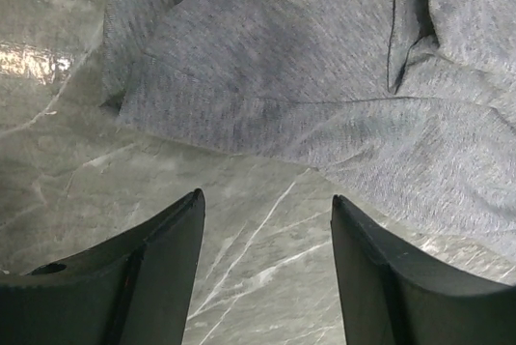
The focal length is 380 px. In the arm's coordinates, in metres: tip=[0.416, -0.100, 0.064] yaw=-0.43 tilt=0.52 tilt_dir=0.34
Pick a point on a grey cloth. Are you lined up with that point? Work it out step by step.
Grey cloth: pixel (411, 62)
Going straight down, the gripper lands at: (234, 145)
Gap right in the image ~ 0.091 m
Gap up in the image ~ 0.037 m
Image right, in the arm's axes = (cos(yaw), sin(yaw)) = (cos(-0.43), sin(-0.43)) = (0.909, -0.417)
Image up, in the arm's axes = (-sin(yaw), cos(yaw)) = (0.417, 0.909)
Move = gap right * image right + gap up * image up = 0.091 * (0.909, -0.417) + 0.037 * (0.417, 0.909) = (0.098, -0.004) m
Target = tip + move = (0.416, -0.100) + (0.098, -0.004) = (0.514, -0.104) m
Length of the move = sqrt(0.098**2 + (-0.004)**2) = 0.098 m
Lined up (within 0.02 m)? 0.098 >= 0.02, so no
